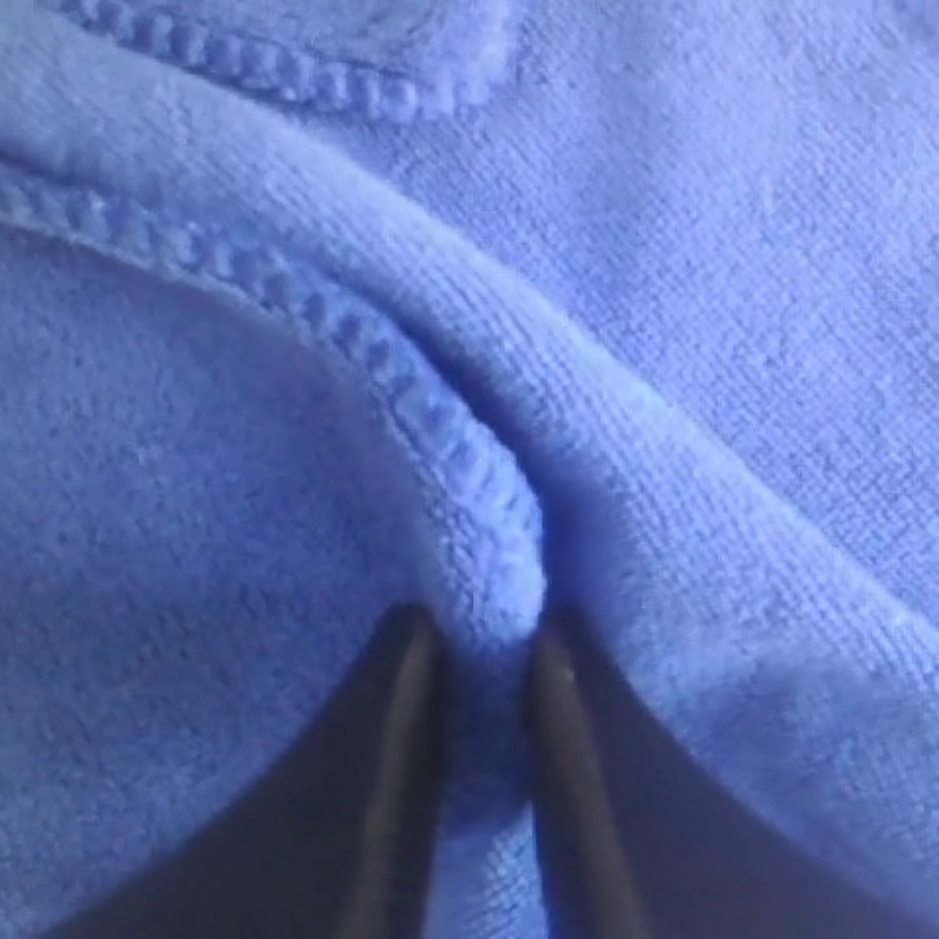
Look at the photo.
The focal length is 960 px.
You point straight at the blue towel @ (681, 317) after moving 24 mm right and 45 mm up.
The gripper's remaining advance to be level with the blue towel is 15 mm.
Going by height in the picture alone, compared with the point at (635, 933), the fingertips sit higher.
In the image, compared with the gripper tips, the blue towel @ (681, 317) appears higher.
